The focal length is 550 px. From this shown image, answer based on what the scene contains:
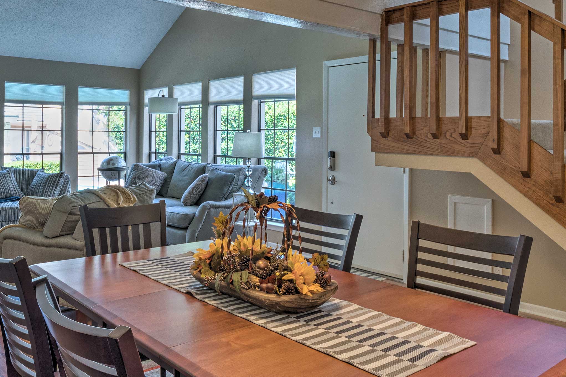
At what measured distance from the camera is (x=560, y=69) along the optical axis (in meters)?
2.90

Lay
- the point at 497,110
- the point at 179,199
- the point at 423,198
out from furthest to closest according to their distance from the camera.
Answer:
the point at 179,199
the point at 423,198
the point at 497,110

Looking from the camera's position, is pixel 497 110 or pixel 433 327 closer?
pixel 433 327

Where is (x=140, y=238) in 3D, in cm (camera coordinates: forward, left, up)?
(277, 72, -25)

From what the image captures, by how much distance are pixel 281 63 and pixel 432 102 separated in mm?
3120

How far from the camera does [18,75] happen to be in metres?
7.64

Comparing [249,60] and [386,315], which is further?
[249,60]

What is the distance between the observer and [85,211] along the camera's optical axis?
2.56 meters

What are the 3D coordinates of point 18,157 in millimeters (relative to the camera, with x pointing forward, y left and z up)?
(7829, 3896, 451)

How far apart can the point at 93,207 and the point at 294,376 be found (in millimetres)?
2142

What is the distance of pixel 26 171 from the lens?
7162mm

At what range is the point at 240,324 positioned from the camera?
1616 millimetres

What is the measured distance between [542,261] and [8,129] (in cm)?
694

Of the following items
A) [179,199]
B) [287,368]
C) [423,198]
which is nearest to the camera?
[287,368]

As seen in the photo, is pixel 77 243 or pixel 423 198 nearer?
pixel 77 243

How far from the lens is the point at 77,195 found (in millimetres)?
3864

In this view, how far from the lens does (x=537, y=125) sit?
3.75 m

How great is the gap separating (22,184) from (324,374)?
6831 millimetres

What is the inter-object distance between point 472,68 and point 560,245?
2.49m

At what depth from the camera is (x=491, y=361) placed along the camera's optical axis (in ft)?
4.74

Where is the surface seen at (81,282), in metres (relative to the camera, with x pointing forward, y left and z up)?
(2.00, 0.74, -0.34)

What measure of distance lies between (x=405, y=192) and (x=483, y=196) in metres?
0.69

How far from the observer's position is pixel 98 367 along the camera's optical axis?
3.54ft
